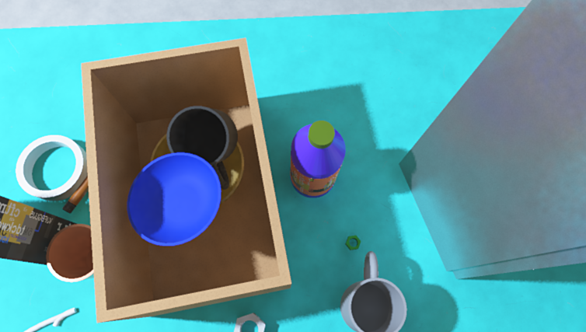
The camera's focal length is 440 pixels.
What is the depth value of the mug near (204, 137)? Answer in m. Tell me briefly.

Somewhere near 0.618 metres.

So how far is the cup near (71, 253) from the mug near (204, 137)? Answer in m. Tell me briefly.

Roughly 0.235 metres.

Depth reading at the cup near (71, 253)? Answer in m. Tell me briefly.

It's 0.592 metres away.

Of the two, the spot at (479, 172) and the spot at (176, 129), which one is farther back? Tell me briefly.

It's the spot at (176, 129).

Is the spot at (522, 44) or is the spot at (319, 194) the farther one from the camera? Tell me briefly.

The spot at (319, 194) is further away.

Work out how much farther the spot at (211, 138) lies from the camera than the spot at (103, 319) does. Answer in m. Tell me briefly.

Around 0.172 metres, I think.

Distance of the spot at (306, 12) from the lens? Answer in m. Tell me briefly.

1.579 metres or so.

